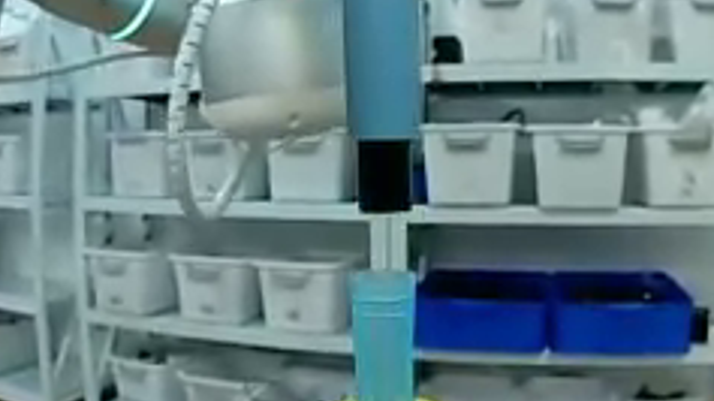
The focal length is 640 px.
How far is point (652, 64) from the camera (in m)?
1.715
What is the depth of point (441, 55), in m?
2.095
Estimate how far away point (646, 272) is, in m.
2.202
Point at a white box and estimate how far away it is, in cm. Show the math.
Location: (579, 158)
Edges: (537, 165), (625, 165)
Size in pixels = 625 - 537 = 88 px
True size ≈ 24.9 cm
Distance from the camera = focal length × true size / size in pixels = 640 × 24.9 / 88 = 181.1 cm
